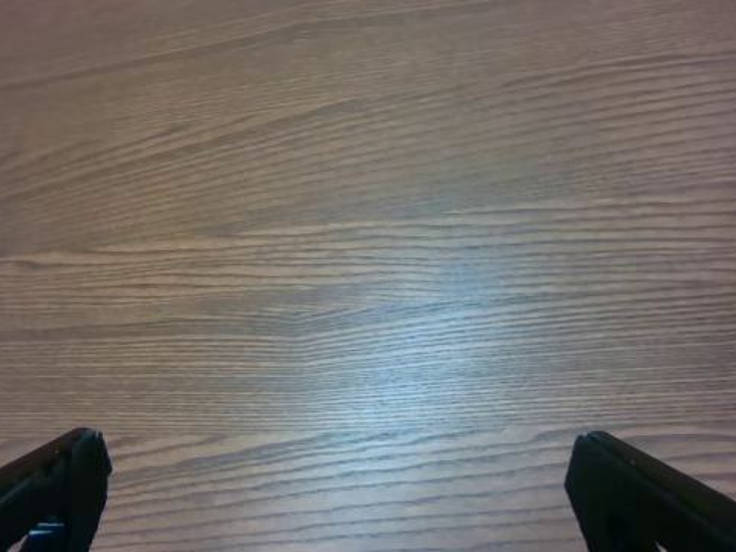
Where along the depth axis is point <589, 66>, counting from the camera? Approx. 16.3 inches.
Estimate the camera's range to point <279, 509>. Approx. 13.3 inches.
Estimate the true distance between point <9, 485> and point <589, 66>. Approx. 18.3 inches.
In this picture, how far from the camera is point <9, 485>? Approx. 2.6 inches.
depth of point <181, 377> Approx. 14.9 inches.
